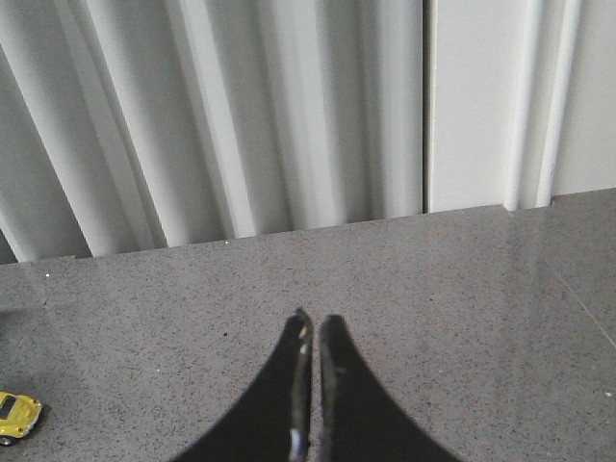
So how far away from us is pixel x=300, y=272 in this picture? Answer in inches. Around 25.8 in.
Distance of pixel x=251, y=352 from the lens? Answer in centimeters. About 54.2 cm from the camera.
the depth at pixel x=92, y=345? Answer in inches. About 23.1 in.
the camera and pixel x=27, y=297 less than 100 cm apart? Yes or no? Yes
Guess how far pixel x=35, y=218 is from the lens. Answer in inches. Looks like 29.4 in.
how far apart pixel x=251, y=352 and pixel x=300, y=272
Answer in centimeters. Estimated: 14.9 cm.
